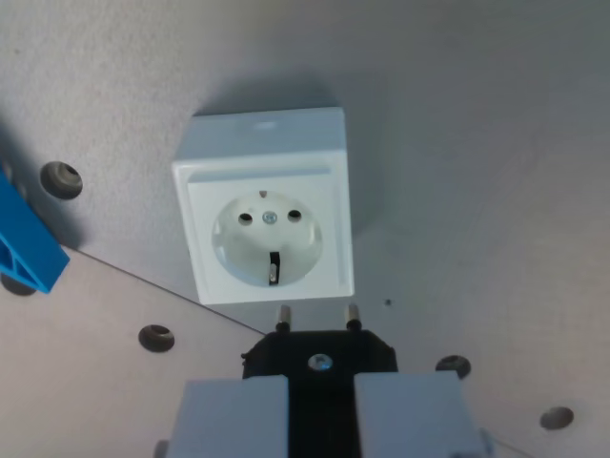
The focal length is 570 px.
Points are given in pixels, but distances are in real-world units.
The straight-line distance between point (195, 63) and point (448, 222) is 12.6 cm.
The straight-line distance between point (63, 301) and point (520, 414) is 24.3 cm.
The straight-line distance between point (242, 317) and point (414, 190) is 10.3 cm.
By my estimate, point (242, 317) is 28.2 cm from the camera.
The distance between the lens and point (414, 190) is 24.9 cm.
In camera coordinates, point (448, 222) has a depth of 25.7 cm.
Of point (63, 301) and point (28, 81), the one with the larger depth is point (63, 301).
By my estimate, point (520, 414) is 31.2 cm from the camera.
